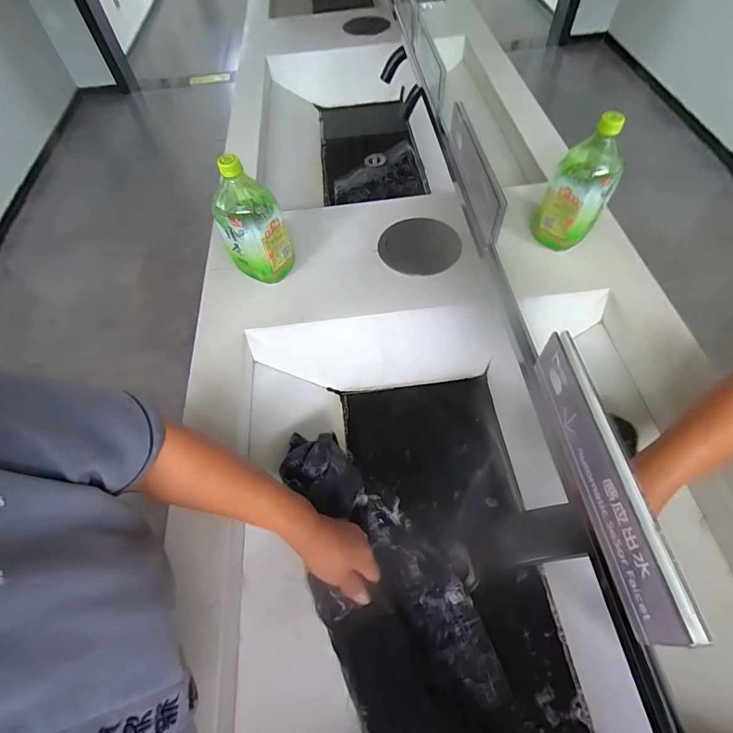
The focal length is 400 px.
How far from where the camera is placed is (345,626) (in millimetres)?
502

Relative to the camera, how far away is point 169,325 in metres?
1.88

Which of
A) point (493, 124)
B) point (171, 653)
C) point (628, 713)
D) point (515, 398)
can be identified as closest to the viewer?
point (171, 653)

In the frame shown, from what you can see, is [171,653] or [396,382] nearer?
[171,653]

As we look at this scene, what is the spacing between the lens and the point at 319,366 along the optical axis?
2.237ft

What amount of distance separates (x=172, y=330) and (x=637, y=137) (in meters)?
2.42

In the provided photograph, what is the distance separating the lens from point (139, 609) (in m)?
0.27

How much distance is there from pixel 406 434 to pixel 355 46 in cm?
105.9

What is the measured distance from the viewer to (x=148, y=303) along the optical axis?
77.99 inches

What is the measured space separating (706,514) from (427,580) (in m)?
0.36

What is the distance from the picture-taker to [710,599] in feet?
1.56

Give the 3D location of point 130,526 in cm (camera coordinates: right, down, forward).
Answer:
(-19.3, 13.1, 33.1)

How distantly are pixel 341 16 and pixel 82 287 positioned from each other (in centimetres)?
162.1

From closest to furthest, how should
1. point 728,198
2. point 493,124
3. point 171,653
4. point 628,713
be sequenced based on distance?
point 171,653
point 628,713
point 493,124
point 728,198

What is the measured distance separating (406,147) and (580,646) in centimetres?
107.6

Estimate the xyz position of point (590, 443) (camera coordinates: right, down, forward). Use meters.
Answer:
(0.116, 0.040, 0.210)

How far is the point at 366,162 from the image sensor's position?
1.04 metres

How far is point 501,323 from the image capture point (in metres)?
0.65

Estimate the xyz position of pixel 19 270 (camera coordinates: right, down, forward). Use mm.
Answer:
(-1594, -439, 1855)

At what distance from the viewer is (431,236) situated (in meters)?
0.73

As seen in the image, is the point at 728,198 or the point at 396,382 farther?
the point at 728,198

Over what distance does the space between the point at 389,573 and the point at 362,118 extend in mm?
1260

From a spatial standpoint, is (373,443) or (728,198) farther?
(728,198)
